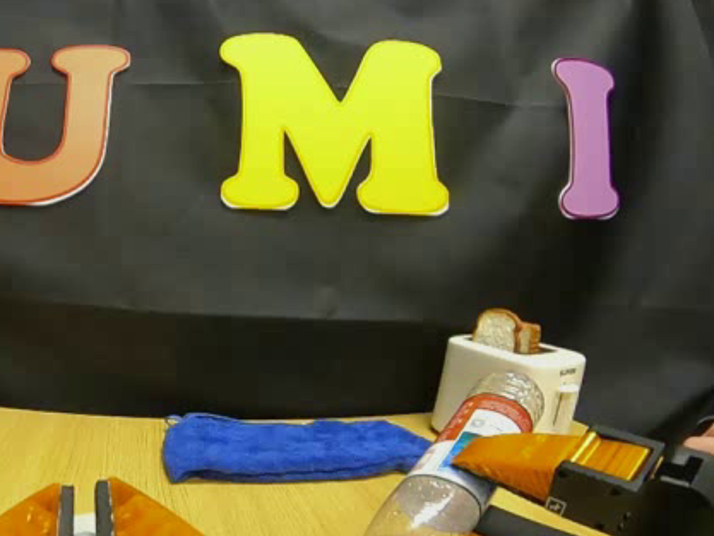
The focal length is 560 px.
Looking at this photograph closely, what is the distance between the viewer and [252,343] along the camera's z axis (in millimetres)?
739

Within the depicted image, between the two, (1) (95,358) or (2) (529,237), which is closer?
(1) (95,358)

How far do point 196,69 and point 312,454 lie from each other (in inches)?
24.49

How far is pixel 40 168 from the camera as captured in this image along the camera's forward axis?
667 mm

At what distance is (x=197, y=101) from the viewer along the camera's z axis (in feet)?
2.422

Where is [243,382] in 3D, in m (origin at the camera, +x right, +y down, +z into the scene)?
(-0.151, 0.182, 0.743)

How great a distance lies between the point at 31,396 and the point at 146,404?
0.171m

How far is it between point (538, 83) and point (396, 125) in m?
0.307

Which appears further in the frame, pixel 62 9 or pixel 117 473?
pixel 62 9

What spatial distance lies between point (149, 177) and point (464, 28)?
0.607 m

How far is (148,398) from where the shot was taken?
71.0 cm

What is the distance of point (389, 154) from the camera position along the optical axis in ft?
2.637

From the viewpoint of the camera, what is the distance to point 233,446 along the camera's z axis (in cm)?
61.7

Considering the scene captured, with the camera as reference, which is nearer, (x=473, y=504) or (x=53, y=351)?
(x=473, y=504)

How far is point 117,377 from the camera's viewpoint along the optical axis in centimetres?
69.4

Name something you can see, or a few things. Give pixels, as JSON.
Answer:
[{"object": "toaster", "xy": [514, 370]}]

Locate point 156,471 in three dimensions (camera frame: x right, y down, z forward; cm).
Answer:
(-20.4, 26.2, 54.5)

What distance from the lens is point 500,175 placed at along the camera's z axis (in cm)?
84.7
